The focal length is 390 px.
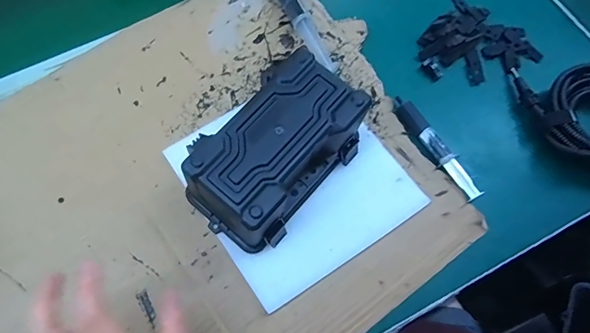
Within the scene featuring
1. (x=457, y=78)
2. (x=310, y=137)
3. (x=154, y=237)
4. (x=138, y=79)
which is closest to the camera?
(x=310, y=137)

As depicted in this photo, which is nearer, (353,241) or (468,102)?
(353,241)

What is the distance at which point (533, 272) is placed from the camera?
0.602 m

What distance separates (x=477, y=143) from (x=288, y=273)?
0.257 meters

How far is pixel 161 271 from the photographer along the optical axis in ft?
1.216

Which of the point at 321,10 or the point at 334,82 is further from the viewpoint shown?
the point at 321,10

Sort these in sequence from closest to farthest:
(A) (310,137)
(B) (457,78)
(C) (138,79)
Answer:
(A) (310,137) < (C) (138,79) < (B) (457,78)

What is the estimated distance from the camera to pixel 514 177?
1.489 feet

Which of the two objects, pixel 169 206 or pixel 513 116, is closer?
pixel 169 206

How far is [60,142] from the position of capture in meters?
0.412

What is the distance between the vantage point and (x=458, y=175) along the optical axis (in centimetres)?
43.0

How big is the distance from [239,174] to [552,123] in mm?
340

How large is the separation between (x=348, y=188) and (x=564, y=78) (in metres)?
0.267

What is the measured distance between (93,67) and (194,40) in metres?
0.122

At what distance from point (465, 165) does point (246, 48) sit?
0.913ft

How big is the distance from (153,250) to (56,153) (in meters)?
0.156

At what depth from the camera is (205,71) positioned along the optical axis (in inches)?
18.08

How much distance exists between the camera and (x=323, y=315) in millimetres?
370

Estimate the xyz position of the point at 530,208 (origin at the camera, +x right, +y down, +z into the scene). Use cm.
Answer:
(24.6, 4.6, 44.3)

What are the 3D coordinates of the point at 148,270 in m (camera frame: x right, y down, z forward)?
(-0.145, 0.103, 0.369)

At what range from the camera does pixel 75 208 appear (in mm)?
385

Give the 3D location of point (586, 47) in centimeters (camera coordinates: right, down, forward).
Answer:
(35.1, -14.2, 53.3)

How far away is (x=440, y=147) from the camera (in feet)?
1.428
